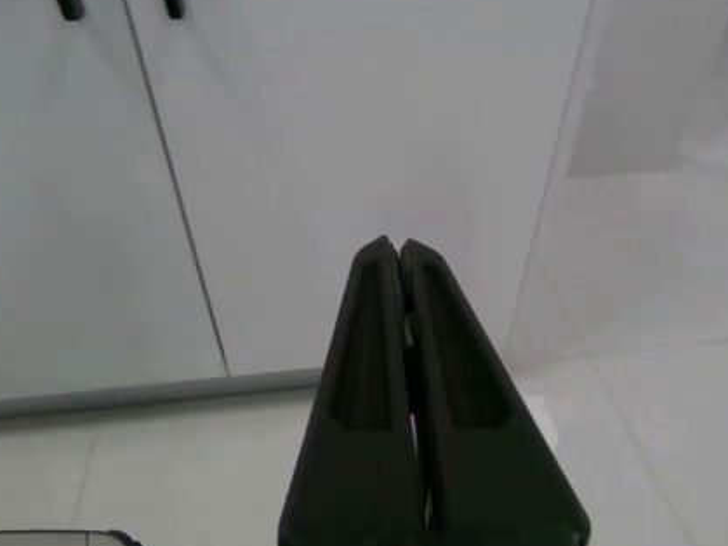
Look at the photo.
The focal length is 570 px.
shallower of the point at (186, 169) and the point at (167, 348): The point at (186, 169)
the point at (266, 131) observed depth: 51.1 cm
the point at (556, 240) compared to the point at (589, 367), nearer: The point at (589, 367)
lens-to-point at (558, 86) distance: 51.6 cm
